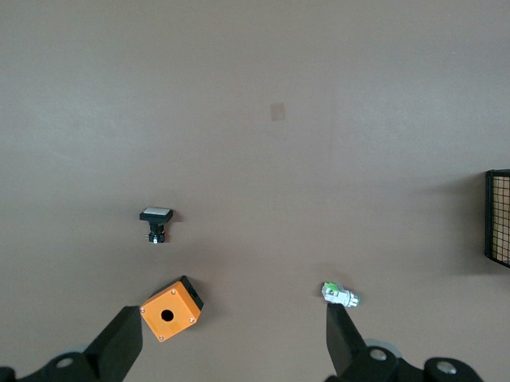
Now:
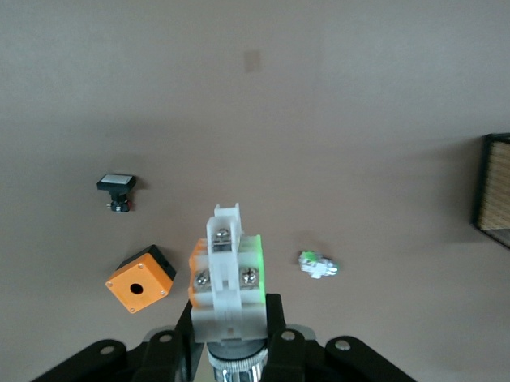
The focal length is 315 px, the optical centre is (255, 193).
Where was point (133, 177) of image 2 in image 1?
[170, 210]
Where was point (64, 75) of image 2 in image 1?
[121, 124]
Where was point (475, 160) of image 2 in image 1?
[480, 193]
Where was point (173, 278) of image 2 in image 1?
[200, 309]
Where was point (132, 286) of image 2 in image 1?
[163, 313]
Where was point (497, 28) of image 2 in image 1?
[481, 83]
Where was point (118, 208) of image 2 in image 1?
[155, 238]
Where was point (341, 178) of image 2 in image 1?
[358, 211]
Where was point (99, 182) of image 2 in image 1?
[141, 213]
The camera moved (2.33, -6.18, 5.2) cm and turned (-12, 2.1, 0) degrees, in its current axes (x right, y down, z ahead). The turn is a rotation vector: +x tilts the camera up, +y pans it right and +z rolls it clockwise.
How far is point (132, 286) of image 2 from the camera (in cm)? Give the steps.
In image 1: (163, 313)
Lens distortion: small
Without the rotation = (163, 313) rotated by (12, -2.1, 0) degrees = (156, 243)
Shift in y = 243 - 286 = -43 px
Pixels from centre = 243 - 193 = 50 px
Depth = (focal length · move down - pixels from centre · move ahead) / shift = (315 · (-6.18) - 50 · 5.2) / (-43) = (-1946.7 - 260) / (-43) = -2206.7 / (-43) = 51.3 cm
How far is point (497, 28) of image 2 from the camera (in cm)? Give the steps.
In image 1: (481, 83)
Lens distortion: small
Without the rotation = (481, 83) rotated by (12, -2.1, 0) degrees = (486, 6)
Shift in y = 6 - 28 = -22 px
Pixels from centre = 6 - 193 = -187 px
Depth = (focal length · move down - pixels from centre · move ahead) / shift = (315 · (-6.18) - (-187) · 5.2) / (-22) = (-1946.7 - (-972.4)) / (-22) = -974.3 / (-22) = 44.3 cm
